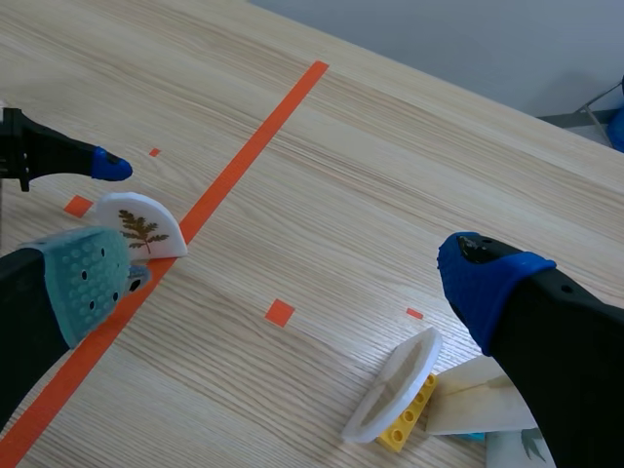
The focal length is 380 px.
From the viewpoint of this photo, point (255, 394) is 295 mm away.
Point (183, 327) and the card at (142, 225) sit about 89 mm from each other.
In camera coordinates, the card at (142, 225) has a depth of 293 mm.
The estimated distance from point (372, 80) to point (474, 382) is 390 mm.
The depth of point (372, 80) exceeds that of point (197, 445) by 226 mm.
